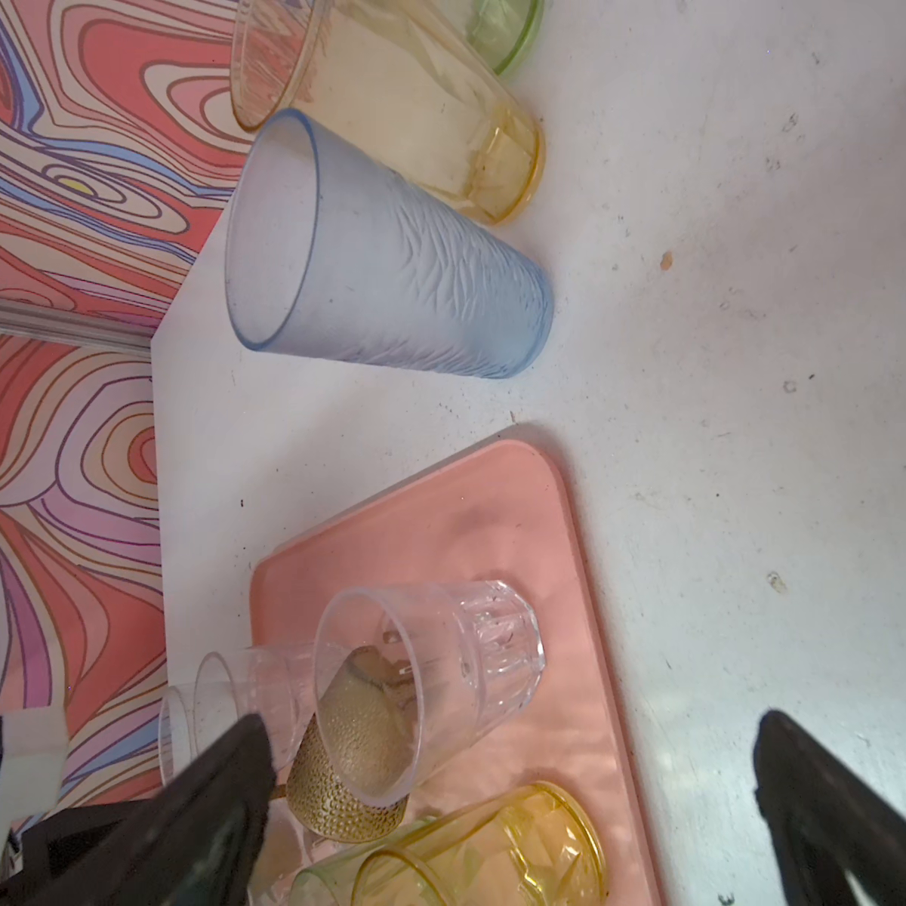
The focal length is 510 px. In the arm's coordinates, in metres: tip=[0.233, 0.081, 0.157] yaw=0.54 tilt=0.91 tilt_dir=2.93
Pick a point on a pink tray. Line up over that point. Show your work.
Pink tray: at (480, 520)
Spot straight below the gripper: (747, 616)
Error right in the picture ≈ -0.146 m
Error up in the picture ≈ 0.034 m
Picture right, in the arm's axes = (cos(yaw), sin(yaw)) = (cos(0.54), sin(0.54)) = (0.858, 0.514)
Picture up, in the arm's axes = (-sin(yaw), cos(yaw)) = (-0.514, 0.858)
Move = error right × picture right + error up × picture up = -0.146 × (0.858, 0.514) + 0.034 × (-0.514, 0.858) = (-0.143, -0.046) m
Target = tip + move = (0.233, 0.081) + (-0.143, -0.046) = (0.090, 0.035) m
Distance to move = √((-0.143)² + (-0.046)²) = 0.150 m
Lined up before the move (within 0.02 m)? 0.150 ≥ 0.02, so no
